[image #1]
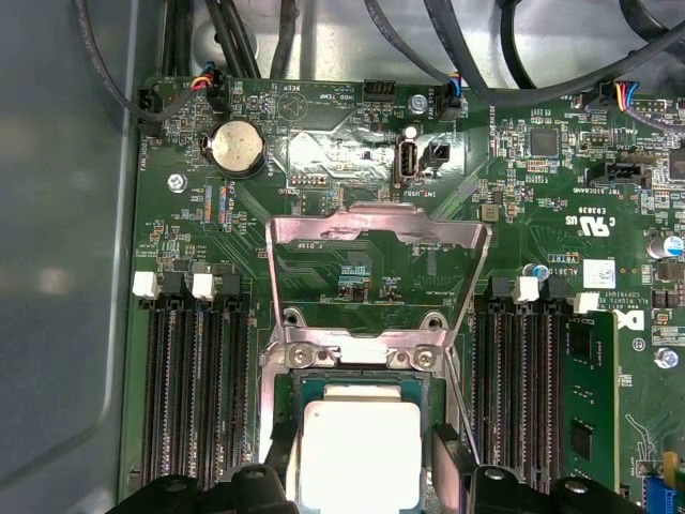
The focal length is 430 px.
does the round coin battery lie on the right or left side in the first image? Left
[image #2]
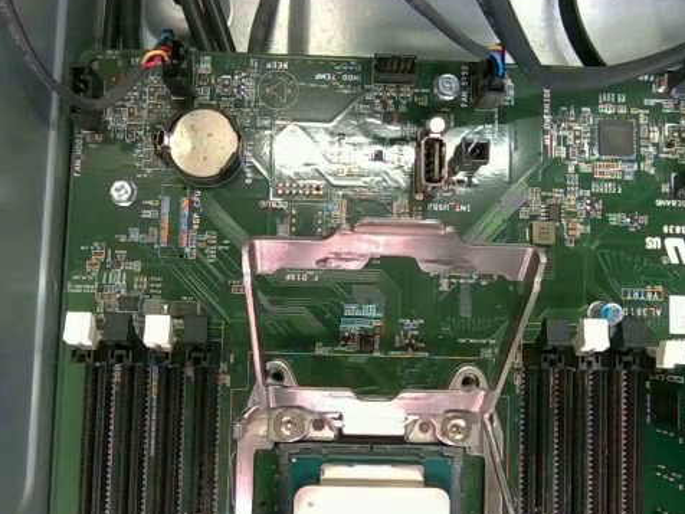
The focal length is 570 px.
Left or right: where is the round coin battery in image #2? Left
